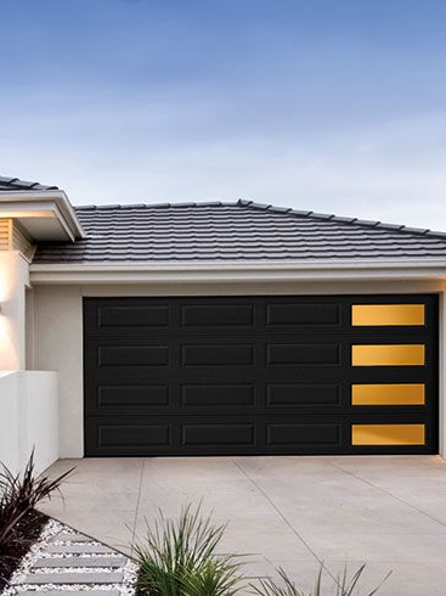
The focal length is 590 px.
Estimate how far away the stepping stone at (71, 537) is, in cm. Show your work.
Edge pixels: (52, 536), (92, 539)
Actual size ≈ 36.6 cm
Size in pixels = √((92 - 52)² + (539 - 536)²) = 40 px
Depth = focal length × actual size / size in pixels = 590 × 36.6 / 40 = 539.9 cm
